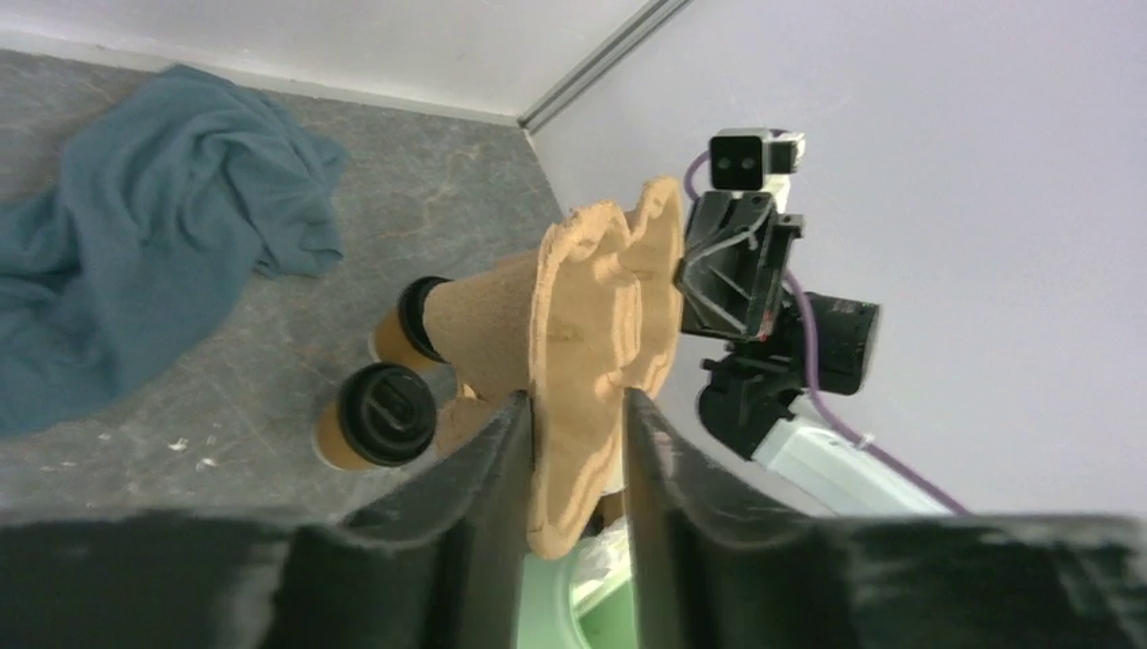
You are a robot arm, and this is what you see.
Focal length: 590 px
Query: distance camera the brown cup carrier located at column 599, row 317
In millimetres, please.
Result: Depth: 221 millimetres.
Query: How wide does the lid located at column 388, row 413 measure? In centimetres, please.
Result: Around 7.8 centimetres across.
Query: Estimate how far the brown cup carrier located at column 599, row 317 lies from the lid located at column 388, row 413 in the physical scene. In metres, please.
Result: It comes to 0.312 metres.
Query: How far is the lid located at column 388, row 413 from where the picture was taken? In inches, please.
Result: Looks like 18.7 inches.
